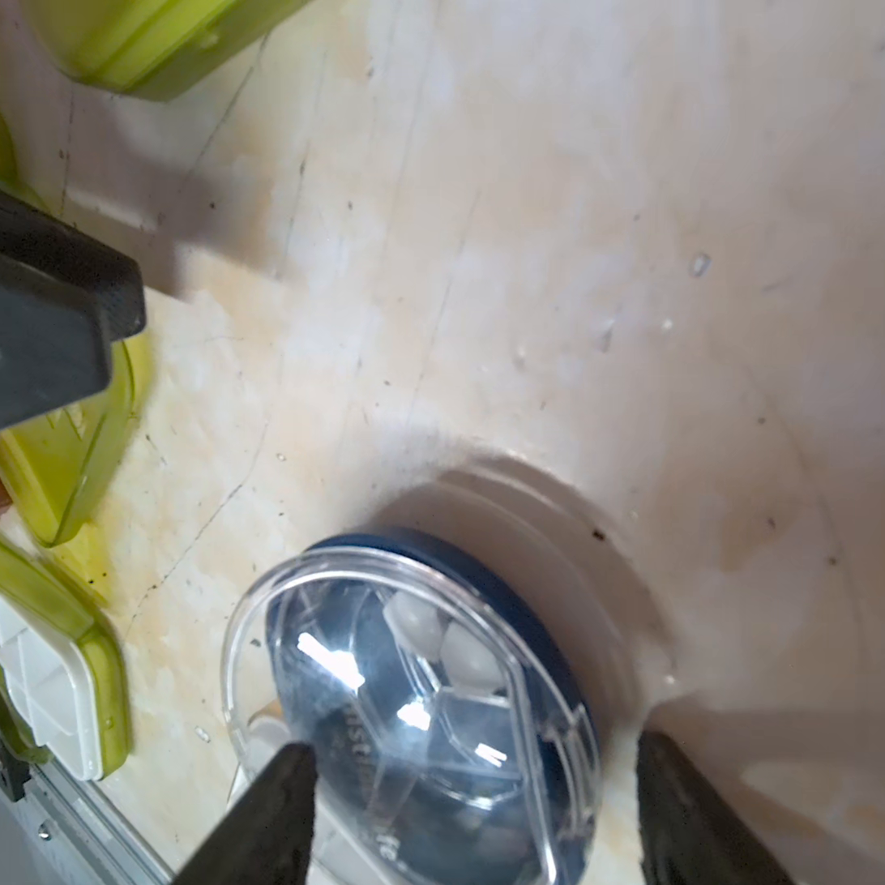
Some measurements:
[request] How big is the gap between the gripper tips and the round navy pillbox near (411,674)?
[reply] The round navy pillbox near (411,674) is 0.023 meters away.
